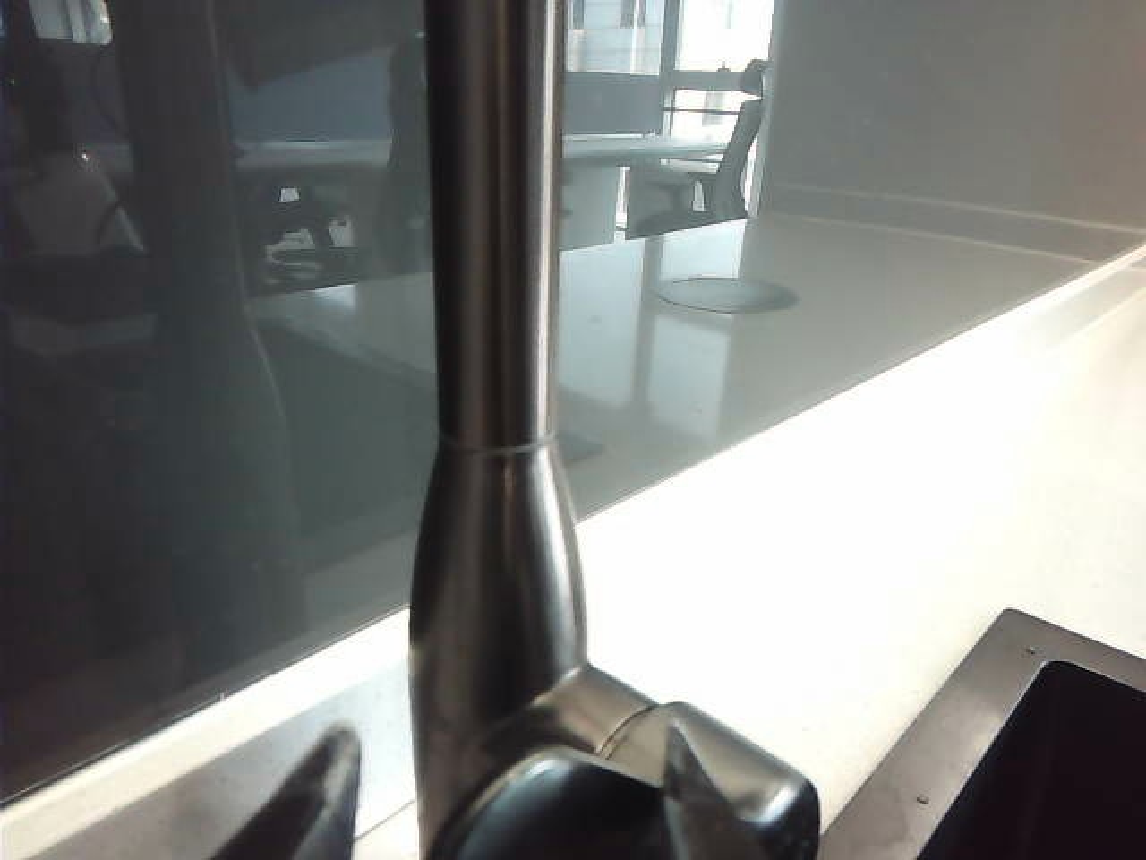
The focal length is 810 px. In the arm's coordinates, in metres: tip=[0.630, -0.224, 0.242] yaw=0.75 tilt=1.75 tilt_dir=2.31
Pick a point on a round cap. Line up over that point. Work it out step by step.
Round cap: at (726, 292)
Where the gripper would land: (508, 758)
Offset right in the image ≈ 0.069 m
Offset up in the image ≈ 0.276 m
Image right, in the arm's axes = (cos(yaw), sin(yaw)) = (cos(0.75), sin(0.75)) = (0.732, 0.682)
Image up, in the arm's axes = (-sin(yaw), cos(yaw)) = (-0.682, 0.732)
Move = offset right × image right + offset up × image up = 0.069 × (0.732, 0.682) + 0.276 × (-0.682, 0.732) = (-0.138, 0.249) m
Goal = tip + move = (0.630, -0.224) + (-0.138, 0.249) = (0.492, 0.025) m
Length of the move = √((-0.138)² + 0.249²) = 0.285 m
Lined up before moving (within 0.02 m)? 0.285 ≥ 0.02, so no
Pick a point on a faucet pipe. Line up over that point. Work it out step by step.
Faucet pipe: at (493, 359)
Where the gripper would land: (508, 758)
Offset right in the image ≈ -0.008 m
Offset up in the image ≈ 0.074 m
Image right, in the arm's axes = (cos(yaw), sin(yaw)) = (cos(0.75), sin(0.75)) = (0.732, 0.682)
Image up, in the arm's axes = (-sin(yaw), cos(yaw)) = (-0.682, 0.732)
Move = offset right × image right + offset up × image up = -0.008 × (0.732, 0.682) + 0.074 × (-0.682, 0.732) = (-0.056, 0.049) m
Goal = tip + move = (0.630, -0.224) + (-0.056, 0.049) = (0.574, -0.175) m
Length of the move = √((-0.056)² + 0.049²) = 0.074 m
Lined up before moving (within 0.02 m)? 0.074 ≥ 0.02, so no
